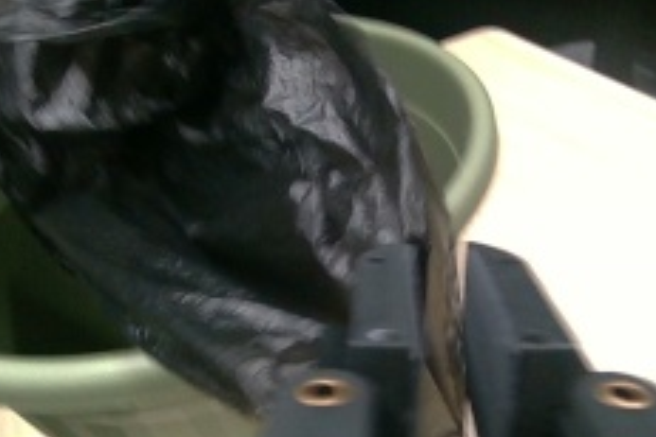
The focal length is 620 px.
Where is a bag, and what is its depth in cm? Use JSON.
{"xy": [186, 148], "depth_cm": 15.1}
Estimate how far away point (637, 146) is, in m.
0.521
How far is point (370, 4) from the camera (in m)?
1.373
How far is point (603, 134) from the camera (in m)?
0.540
